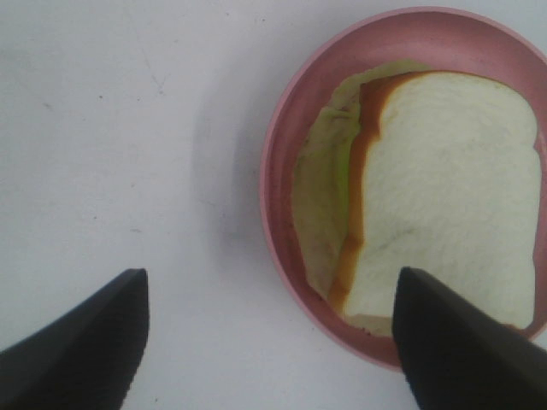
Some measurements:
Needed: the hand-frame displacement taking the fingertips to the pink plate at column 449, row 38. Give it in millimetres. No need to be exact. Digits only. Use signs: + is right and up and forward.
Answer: (110, 64, 173)
